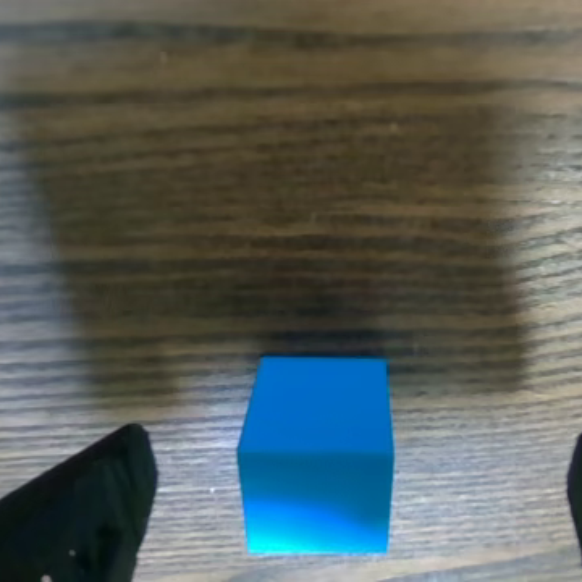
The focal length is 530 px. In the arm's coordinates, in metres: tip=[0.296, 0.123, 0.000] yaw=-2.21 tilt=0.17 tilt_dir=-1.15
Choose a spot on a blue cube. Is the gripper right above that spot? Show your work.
Blue cube: pixel (317, 456)
Where the gripper would land: (363, 453)
Offset right in the image ≈ -0.007 m
Offset up in the image ≈ 0.008 m
Image right, in the arm's axes = (cos(yaw), sin(yaw)) = (cos(-2.21), sin(-2.21)) = (-0.597, -0.803)
Image up, in the arm's axes = (-sin(yaw), cos(yaw)) = (0.803, -0.597)
Move = offset right × image right + offset up × image up = -0.007 × (-0.597, -0.803) + 0.008 × (0.803, -0.597) = (0.011, 0.001) m
Target = tip + move = (0.296, 0.123) + (0.011, 0.001) = (0.307, 0.124) m
Length of the move = √(0.011² + 0.001²) = 0.011 m
Lined up (within 0.02 m)? 0.011 < 0.02, so yes
